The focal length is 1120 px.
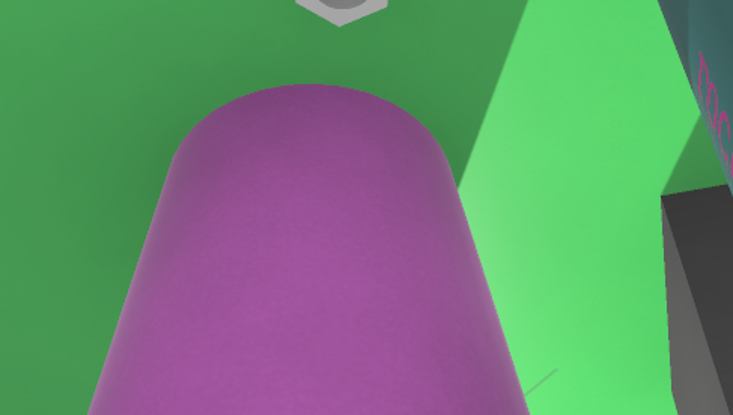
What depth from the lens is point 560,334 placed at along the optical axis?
220mm

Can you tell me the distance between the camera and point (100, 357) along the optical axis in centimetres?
22.1

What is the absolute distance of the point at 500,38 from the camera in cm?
17.2

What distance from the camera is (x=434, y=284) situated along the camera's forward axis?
0.145m

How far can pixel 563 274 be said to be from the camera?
0.208 meters

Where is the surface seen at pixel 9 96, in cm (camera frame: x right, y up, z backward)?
(-5.7, 1.8, -17.5)

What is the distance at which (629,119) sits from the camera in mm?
183

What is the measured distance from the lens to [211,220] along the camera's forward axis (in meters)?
0.152

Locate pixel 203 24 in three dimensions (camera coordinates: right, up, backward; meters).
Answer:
(-0.024, 0.027, -0.168)

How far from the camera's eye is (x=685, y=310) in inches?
7.45
